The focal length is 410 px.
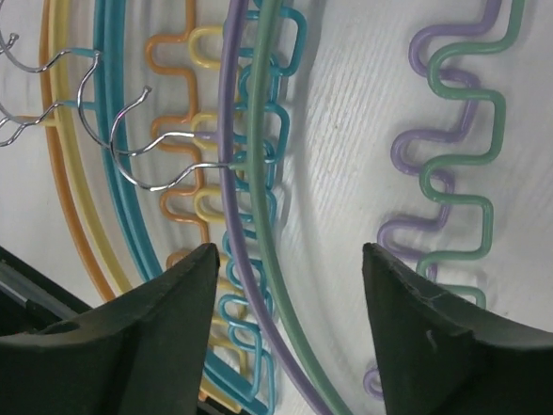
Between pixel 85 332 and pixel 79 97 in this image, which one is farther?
pixel 79 97

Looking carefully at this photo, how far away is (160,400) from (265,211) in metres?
0.150

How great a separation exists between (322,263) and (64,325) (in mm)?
177

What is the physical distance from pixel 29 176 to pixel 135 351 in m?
0.325

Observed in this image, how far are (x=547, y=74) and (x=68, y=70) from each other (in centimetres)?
28.5

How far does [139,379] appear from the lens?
0.076 m

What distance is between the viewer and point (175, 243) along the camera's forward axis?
0.288 meters

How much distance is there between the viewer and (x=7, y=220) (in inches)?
14.75

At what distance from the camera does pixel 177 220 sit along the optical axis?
28.0 cm

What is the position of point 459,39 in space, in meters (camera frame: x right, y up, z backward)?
(0.082, 0.075, -0.177)

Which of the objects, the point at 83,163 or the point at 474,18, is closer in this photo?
the point at 474,18

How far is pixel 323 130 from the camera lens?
0.713ft

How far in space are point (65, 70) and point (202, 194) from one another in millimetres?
131

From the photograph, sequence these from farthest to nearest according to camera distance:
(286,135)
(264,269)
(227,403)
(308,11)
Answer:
(227,403) → (264,269) → (286,135) → (308,11)

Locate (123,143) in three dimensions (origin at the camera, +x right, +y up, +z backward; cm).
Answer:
(-9.5, 4.0, -25.8)

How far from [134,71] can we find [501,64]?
21.0cm

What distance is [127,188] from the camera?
267 mm

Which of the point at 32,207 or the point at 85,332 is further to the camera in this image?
the point at 32,207

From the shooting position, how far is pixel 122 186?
265 millimetres

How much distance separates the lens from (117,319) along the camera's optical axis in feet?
0.264

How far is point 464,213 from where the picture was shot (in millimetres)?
198

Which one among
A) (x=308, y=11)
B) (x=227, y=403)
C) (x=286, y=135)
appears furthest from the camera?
(x=227, y=403)

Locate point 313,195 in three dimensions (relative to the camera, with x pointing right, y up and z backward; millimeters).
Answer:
(21, 7, -231)
